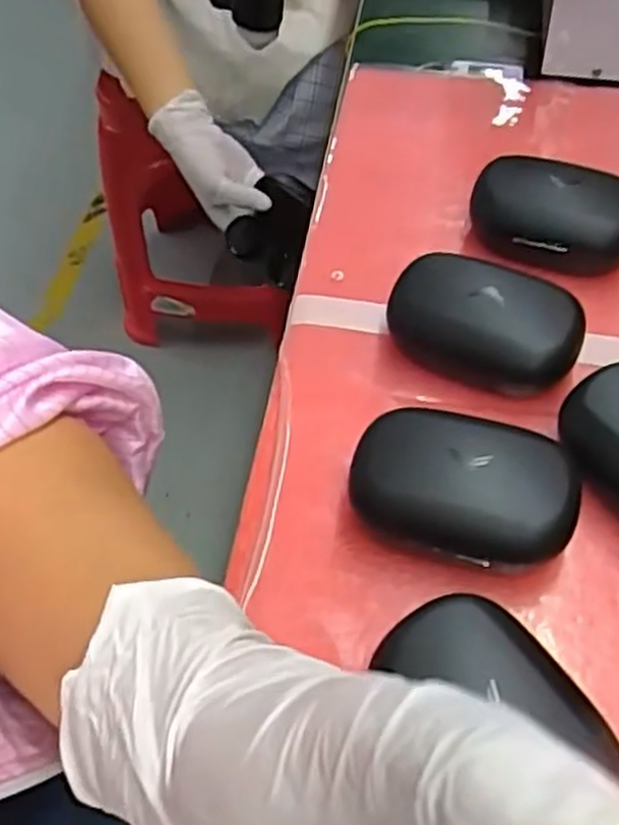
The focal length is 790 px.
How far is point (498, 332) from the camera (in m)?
0.340
